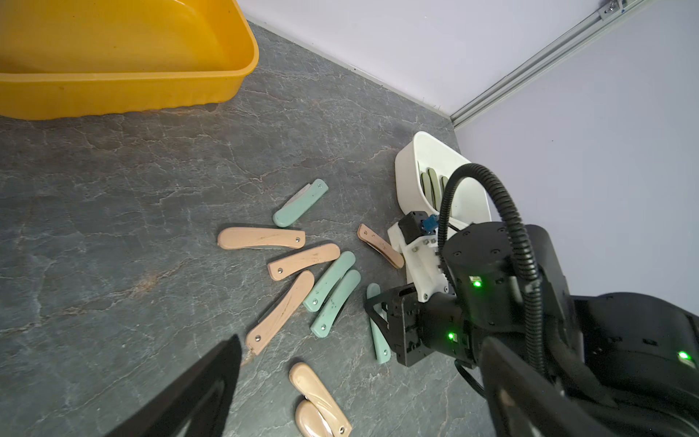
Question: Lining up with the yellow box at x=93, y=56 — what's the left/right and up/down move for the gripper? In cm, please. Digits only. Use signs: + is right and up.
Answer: (-25.9, 11.0)

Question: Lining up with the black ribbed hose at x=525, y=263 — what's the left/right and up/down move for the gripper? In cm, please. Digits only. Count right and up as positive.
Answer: (9.8, 0.3)

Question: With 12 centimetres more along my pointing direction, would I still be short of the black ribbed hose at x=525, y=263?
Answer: No

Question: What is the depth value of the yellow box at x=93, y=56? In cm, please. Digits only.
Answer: 24.5

